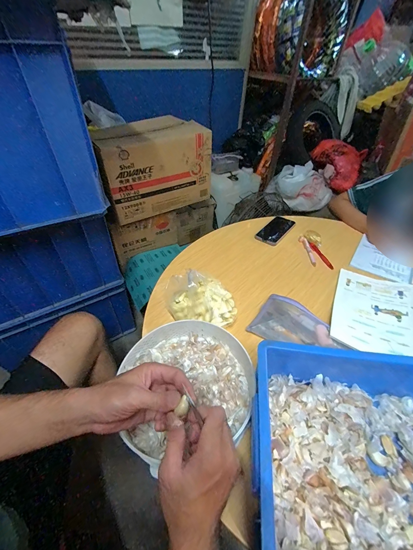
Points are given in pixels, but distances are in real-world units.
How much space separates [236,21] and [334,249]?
116.4 cm

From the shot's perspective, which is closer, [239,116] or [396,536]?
[396,536]

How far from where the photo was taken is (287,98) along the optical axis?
1283 mm

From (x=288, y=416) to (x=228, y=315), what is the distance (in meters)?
0.226

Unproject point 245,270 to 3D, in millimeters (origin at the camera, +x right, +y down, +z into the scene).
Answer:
(117, -14, 717)

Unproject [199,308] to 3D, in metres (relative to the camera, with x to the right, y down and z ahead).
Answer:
(-0.015, 0.077, 0.560)

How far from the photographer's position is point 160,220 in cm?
95.8

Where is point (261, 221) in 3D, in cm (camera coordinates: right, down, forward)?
(20.7, -20.2, 91.1)

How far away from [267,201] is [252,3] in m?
0.890

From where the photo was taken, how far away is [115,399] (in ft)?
0.952

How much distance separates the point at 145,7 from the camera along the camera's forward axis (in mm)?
910

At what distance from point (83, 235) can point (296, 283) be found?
0.644 m

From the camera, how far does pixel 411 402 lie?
436 mm

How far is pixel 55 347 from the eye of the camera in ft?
1.799

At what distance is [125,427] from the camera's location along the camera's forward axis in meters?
0.318

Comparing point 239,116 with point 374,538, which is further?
point 239,116

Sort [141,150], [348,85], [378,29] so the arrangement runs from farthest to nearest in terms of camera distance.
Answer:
[378,29] → [348,85] → [141,150]

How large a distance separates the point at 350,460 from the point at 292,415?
0.099m

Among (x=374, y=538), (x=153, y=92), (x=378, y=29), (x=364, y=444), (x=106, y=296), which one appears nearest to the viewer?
(x=374, y=538)

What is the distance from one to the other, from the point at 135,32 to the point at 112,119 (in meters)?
0.332

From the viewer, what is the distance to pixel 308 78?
128.2 centimetres

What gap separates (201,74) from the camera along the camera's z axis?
3.772ft

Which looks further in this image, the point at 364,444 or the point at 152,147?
the point at 152,147
